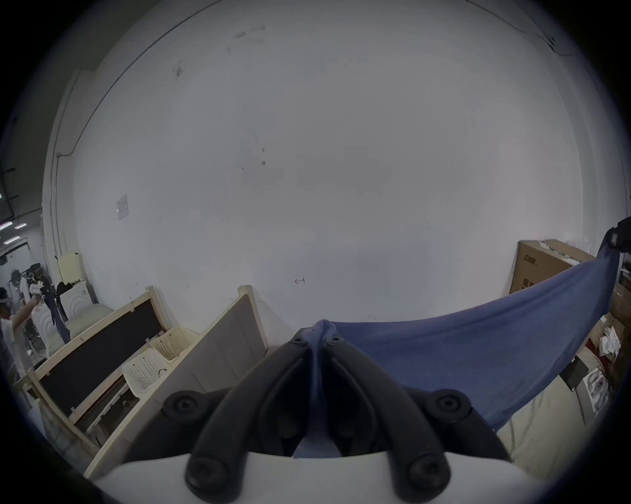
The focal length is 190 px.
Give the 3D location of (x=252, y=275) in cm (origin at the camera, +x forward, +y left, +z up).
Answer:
(88.1, 31.0, -11.1)

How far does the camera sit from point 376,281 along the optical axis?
0.80 meters

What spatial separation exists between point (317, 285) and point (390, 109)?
2.766 ft

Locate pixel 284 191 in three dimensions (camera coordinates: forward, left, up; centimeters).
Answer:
(74.6, 12.9, 25.6)

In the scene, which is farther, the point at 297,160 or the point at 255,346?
the point at 255,346

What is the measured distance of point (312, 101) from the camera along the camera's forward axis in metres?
0.61

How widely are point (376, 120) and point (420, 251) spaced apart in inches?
22.92

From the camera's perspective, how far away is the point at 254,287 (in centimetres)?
90.2

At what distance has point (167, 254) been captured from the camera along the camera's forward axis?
939 millimetres

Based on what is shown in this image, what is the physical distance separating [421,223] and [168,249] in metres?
1.39

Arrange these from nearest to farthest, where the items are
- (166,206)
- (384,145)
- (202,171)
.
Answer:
1. (384,145)
2. (202,171)
3. (166,206)

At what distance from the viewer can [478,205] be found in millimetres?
630

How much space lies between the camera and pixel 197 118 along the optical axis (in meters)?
0.68

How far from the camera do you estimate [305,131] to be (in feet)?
2.17

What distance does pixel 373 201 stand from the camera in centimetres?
71.0

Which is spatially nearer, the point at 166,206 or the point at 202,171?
the point at 202,171

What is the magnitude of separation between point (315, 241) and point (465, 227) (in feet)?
2.29

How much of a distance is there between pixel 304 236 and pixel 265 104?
63.5cm

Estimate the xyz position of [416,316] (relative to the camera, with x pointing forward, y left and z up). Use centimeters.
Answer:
(82.5, -50.9, -32.3)

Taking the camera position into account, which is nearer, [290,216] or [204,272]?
[290,216]

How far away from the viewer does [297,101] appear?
0.62 metres

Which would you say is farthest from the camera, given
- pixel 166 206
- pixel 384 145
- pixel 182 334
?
pixel 182 334

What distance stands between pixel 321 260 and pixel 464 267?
27.77 inches
